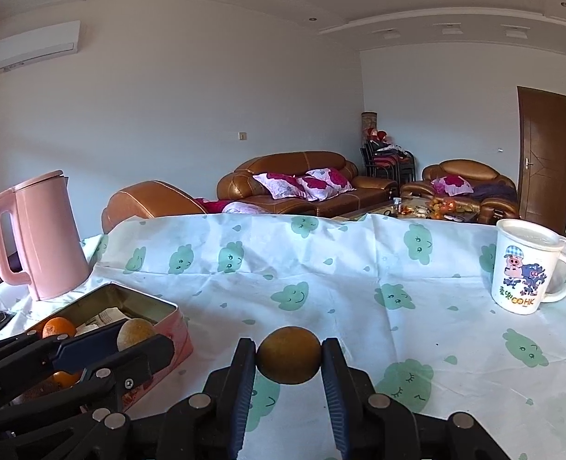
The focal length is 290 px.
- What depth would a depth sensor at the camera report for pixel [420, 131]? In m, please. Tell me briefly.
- I'd say 3.85 meters.
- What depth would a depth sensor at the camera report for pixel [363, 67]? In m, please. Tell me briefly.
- Depth: 4.23 meters.
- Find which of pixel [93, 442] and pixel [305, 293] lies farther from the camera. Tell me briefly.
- That's pixel [305, 293].
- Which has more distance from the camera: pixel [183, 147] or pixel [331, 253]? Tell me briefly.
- Probably pixel [183, 147].
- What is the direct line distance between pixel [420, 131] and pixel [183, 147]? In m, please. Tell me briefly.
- Best guess: 3.39 meters.
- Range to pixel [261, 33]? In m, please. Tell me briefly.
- Roughly 2.89 meters.
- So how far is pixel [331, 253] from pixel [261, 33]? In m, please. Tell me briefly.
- They're about 3.54 meters apart.
